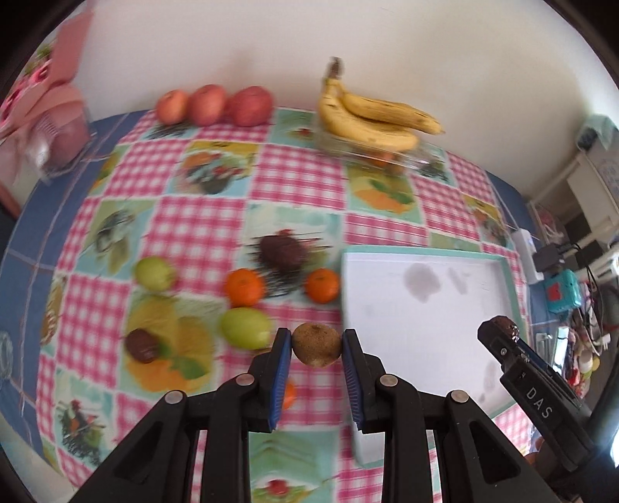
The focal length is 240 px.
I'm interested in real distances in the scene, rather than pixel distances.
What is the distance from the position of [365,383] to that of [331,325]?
0.168 meters

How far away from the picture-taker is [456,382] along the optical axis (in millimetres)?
235

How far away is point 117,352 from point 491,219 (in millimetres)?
628

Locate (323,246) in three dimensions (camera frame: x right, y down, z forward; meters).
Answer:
(0.012, -0.030, 0.273)

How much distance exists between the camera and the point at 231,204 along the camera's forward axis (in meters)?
0.269

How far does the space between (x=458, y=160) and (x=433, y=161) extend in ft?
0.304

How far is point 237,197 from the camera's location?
0.274m

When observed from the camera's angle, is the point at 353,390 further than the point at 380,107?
No

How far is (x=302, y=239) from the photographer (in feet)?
0.890

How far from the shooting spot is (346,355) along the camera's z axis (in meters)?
0.101

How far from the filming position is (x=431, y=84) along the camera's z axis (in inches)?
11.68

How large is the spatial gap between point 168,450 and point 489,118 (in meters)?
0.627

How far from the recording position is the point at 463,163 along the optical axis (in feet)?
1.369

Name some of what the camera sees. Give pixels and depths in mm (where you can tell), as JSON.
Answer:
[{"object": "brown kiwi", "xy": [316, 344], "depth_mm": 112}, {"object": "white tray", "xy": [445, 310], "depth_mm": 268}, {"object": "pink gift box", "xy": [50, 128]}, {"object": "clear box", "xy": [410, 159]}]

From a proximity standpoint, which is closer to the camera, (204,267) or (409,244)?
(204,267)

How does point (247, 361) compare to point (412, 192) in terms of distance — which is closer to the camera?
point (247, 361)

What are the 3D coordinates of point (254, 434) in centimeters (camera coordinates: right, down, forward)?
(-5.7, 15.5, 18.4)

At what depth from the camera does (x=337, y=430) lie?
20.0 centimetres
